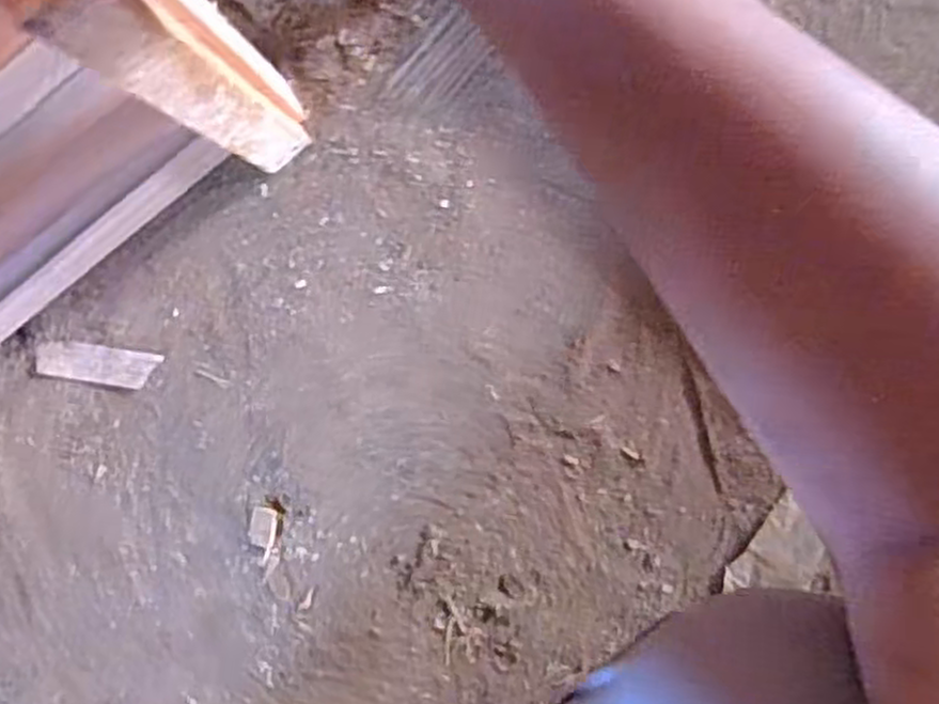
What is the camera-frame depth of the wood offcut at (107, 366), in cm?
63.0
